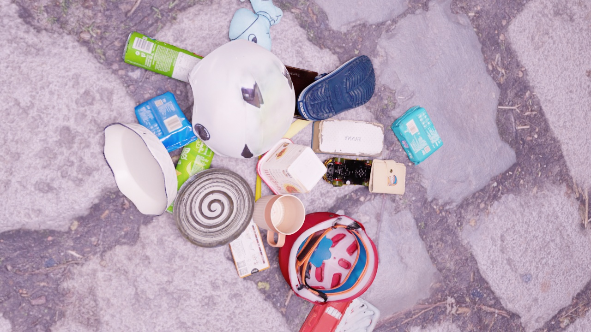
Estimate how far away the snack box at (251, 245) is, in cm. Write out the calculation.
Endpoints: (250, 220), (266, 269)
Actual size ≈ 11.8 cm
Apparent size = sqrt((266 - 250)^2 + (269 - 220)^2) = 52 px
Focal length ≈ 420 px
Depth = focal length * actual size / apparent size = 420 * 11.8 / 52 = 95.3 cm
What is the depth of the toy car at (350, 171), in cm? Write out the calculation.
Endpoints: (324, 164), (371, 168)
Actual size ≈ 11.7 cm
Apparent size = sqrt((371 - 324)^2 + (168 - 164)^2) = 47 px
Depth = focal length * actual size / apparent size = 420 * 11.7 / 47 = 104.6 cm
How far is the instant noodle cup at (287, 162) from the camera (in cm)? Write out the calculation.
Endpoints: (272, 147), (310, 190)
Actual size ≈ 12.8 cm
Apparent size = sqrt((310 - 272)^2 + (190 - 147)^2) = 57 px
Depth = focal length * actual size / apparent size = 420 * 12.8 / 57 = 94.3 cm
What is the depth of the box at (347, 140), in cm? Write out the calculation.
Endpoints: (312, 135), (383, 140)
Actual size ≈ 17.4 cm
Apparent size = sqrt((383 - 312)^2 + (140 - 135)^2) = 71 px
Depth = focal length * actual size / apparent size = 420 * 17.4 / 71 = 102.9 cm
